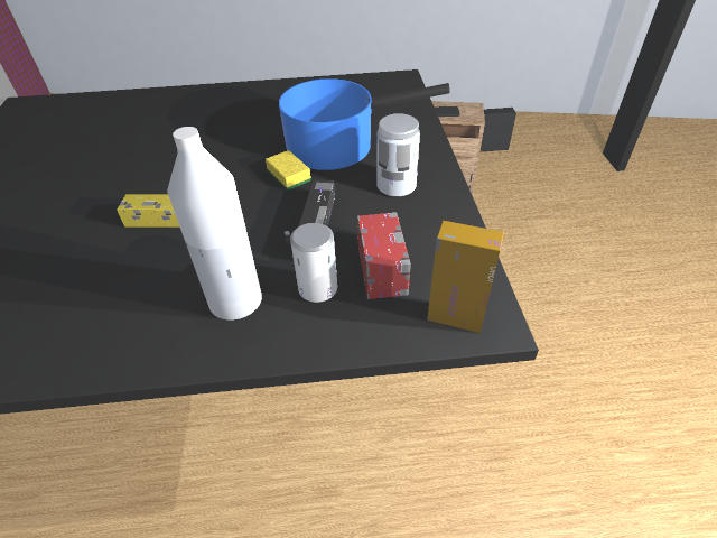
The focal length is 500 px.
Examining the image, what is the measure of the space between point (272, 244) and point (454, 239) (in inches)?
15.29

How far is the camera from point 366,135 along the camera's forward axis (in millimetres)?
1102

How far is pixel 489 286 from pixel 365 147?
1.755 ft

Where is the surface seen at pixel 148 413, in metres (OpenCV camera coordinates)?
(-0.724, 0.496, 1.733)

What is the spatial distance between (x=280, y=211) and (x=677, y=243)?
202.8 centimetres

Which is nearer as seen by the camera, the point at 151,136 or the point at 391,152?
the point at 391,152

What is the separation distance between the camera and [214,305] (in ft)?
2.60

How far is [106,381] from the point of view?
734 millimetres

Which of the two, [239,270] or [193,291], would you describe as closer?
[239,270]

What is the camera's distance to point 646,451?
1597 millimetres

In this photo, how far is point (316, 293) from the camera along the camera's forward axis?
810 mm

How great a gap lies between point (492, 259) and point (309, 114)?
705mm

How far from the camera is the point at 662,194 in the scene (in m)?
2.52

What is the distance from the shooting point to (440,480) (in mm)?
1548

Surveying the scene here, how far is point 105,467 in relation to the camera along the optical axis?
63.02 inches

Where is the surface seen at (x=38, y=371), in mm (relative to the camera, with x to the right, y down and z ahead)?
(-476, 153, 749)

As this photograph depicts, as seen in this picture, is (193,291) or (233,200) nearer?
(233,200)

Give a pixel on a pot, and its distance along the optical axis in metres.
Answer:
(335, 105), 1.197 metres

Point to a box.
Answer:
(383, 256)

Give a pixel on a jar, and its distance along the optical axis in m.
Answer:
[398, 155], 0.950 m
